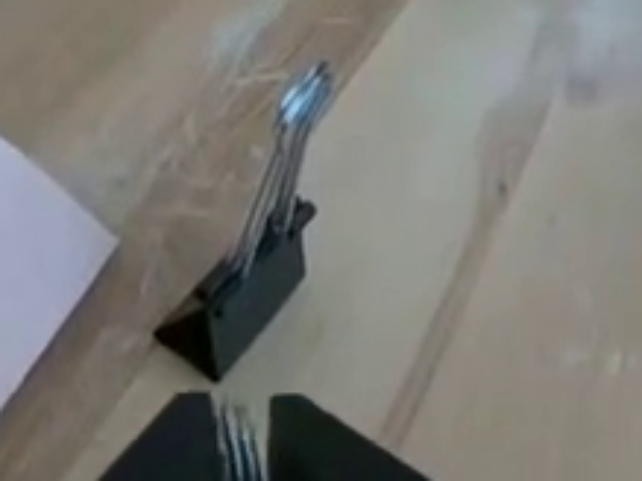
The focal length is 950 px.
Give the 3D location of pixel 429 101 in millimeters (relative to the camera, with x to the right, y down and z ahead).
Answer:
(25, -35, 247)

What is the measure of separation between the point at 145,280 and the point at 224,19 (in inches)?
3.52

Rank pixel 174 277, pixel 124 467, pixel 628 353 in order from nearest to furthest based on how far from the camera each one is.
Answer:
pixel 124 467, pixel 174 277, pixel 628 353

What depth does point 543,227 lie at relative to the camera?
23.1 centimetres

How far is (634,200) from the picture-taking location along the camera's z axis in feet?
0.82

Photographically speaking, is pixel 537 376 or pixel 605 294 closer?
pixel 537 376

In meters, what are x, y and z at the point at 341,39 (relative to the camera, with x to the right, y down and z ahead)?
(0.004, -0.052, 0.251)

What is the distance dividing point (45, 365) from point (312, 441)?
0.265 ft

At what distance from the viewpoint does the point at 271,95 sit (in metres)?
0.23

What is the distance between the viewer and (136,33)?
223 mm

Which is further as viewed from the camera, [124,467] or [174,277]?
[174,277]

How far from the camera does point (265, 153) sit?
0.696 ft

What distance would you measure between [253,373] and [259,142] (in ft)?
0.20

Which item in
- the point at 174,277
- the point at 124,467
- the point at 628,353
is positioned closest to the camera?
the point at 124,467

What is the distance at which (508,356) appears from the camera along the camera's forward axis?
0.656ft

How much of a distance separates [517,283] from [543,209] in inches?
1.09

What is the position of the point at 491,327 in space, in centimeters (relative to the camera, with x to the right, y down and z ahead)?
(3.3, 1.8, 20.3)

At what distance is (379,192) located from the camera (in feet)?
0.71

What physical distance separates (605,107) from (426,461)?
137 mm

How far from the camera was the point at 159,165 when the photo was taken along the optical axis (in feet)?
0.65

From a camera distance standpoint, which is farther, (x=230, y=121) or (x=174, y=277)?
(x=230, y=121)

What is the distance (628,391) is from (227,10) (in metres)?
0.13

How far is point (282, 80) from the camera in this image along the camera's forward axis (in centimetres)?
23.1
